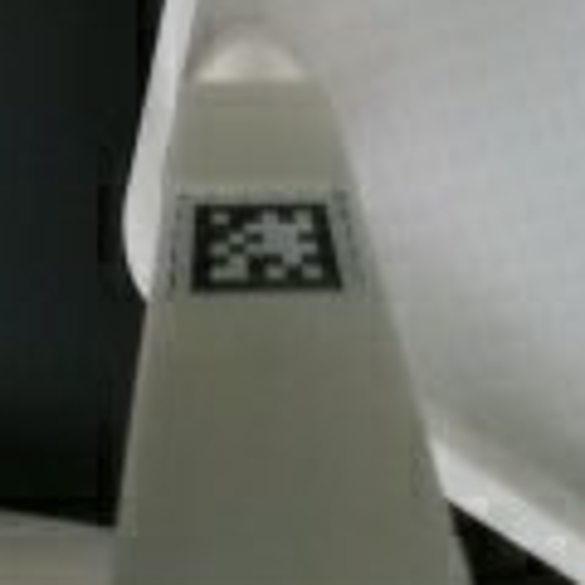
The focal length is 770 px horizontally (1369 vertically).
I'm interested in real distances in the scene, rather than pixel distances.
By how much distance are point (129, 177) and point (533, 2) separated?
0.354ft

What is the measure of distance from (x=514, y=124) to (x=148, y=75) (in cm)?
9.7

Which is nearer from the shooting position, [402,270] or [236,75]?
[236,75]

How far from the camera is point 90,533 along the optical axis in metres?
0.217

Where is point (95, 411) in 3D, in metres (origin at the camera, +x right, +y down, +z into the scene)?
(-0.056, 0.019, 0.213)

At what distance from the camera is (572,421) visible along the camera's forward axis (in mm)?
227

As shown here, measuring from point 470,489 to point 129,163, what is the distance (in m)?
0.100

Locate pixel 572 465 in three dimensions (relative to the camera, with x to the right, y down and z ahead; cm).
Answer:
(8.0, 2.8, 22.9)

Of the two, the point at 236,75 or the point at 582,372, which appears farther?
the point at 582,372

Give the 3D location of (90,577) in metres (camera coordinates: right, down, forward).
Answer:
(-0.055, 0.044, 0.205)

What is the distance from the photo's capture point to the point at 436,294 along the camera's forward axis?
0.708 feet

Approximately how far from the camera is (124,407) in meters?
0.214

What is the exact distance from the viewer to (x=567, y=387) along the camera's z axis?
225 millimetres

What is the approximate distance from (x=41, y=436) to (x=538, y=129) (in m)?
0.144

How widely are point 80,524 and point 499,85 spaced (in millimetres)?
134

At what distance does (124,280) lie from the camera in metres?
0.208

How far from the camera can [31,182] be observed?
0.657ft

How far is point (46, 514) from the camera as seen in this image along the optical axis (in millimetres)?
217

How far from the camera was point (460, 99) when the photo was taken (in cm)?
20.8

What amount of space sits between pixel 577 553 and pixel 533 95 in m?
0.067
